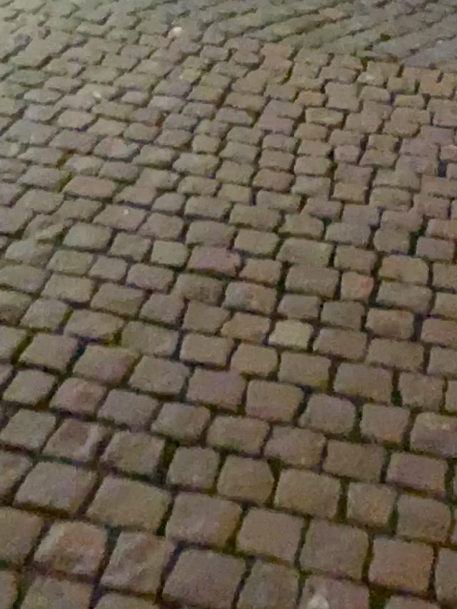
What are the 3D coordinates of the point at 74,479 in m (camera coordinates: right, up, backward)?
(-0.24, -0.28, -1.84)

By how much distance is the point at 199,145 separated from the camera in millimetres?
2942

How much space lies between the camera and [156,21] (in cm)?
372

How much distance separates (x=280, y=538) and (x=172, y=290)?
72 centimetres

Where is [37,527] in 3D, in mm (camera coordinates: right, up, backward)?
(-288, -338, -1740)

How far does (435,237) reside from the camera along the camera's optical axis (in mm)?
2607

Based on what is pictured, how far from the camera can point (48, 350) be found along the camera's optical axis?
6.97 ft

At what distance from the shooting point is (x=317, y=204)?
2710 millimetres

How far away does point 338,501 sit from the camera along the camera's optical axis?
6.01ft

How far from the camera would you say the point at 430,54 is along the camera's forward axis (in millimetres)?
3666

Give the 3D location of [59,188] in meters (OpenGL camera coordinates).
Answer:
(-0.39, 0.27, -2.67)

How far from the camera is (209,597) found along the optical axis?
1.63m

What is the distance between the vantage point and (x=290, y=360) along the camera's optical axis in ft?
7.06
